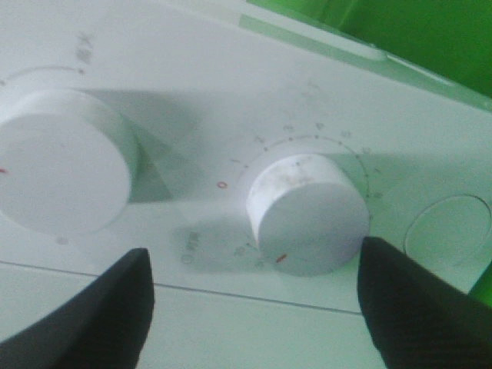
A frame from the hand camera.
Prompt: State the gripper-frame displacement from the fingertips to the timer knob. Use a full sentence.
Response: For the tool tip to get to the timer knob, move it 1.8 cm right, 1.9 cm up and 0.1 cm back.

